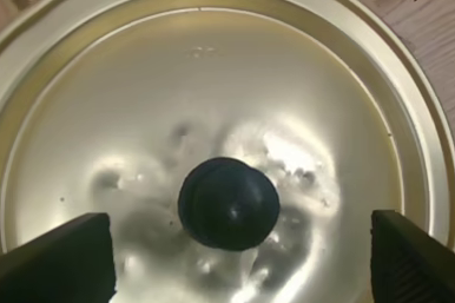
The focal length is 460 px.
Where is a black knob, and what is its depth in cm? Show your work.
Position in the image: (229, 204)
Edges: (182, 183), (273, 228)
Apparent size = sqrt((273 - 182)^2 + (228 - 183)^2) = 102 px
Actual size: about 2.9 cm
Depth = focal length * actual size / apparent size = 460 * 2.9 / 102 = 13.1 cm
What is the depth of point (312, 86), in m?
0.17
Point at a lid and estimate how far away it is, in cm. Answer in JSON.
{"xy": [200, 93], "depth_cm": 15.5}
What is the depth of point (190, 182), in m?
0.13
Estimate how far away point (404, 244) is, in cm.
9.2
